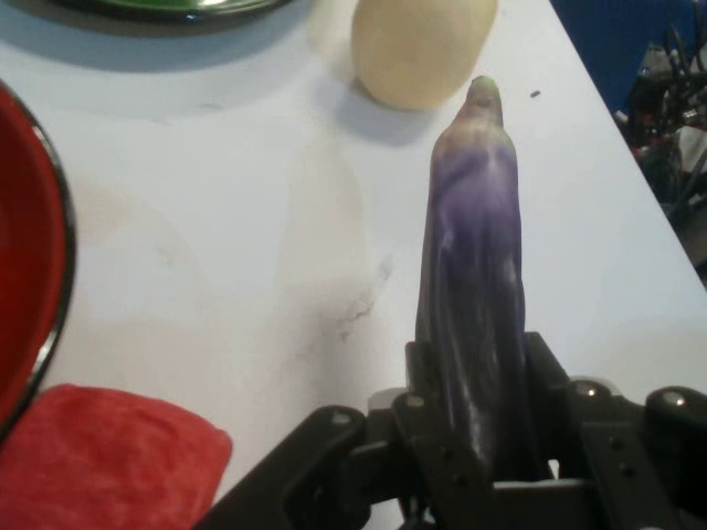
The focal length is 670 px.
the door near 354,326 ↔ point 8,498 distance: not visible
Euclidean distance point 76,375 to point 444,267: 159mm
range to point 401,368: 291mm
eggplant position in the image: 476,299
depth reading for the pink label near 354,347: pink label not found
